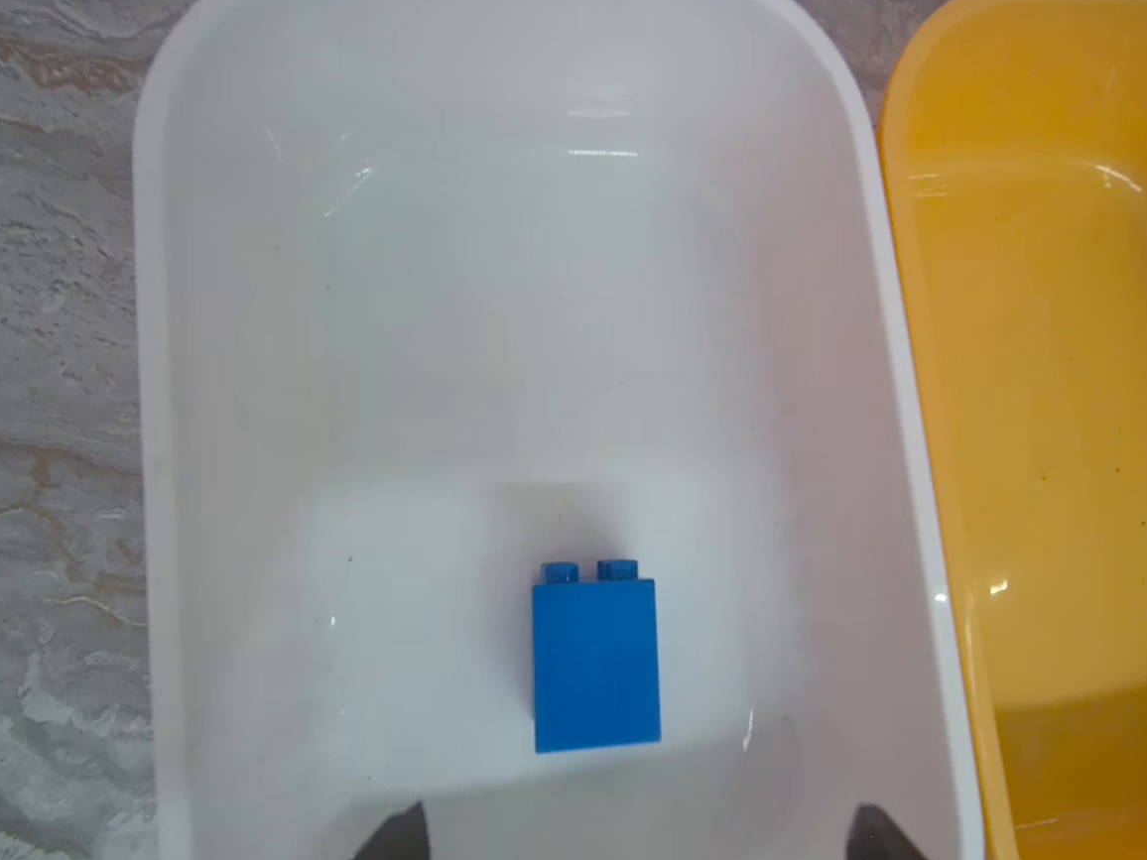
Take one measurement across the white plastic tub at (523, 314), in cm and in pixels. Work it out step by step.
True span ≈ 16.2 cm
Edge pixels: (148, 519), (930, 489)
Span in the image = sqrt((930 - 148)^2 + (519 - 489)^2) = 783 px
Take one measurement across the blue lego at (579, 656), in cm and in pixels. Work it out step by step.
True span ≈ 3.0 cm
Edge pixels: (535, 658), (656, 653)
Span in the image = sqrt((656 - 535)^2 + (658 - 653)^2) = 121 px
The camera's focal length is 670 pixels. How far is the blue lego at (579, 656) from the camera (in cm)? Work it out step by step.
Depth = focal length * true span / span in the image = 670 * 3.0 / 121 = 16.6 cm
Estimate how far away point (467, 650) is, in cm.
19.4
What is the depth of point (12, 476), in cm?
18.2
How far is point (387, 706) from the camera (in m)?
0.189
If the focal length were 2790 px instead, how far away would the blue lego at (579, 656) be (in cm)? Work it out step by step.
Depth = focal length * true span / span in the image = 2790 * 3.0 / 121 = 69.2 cm
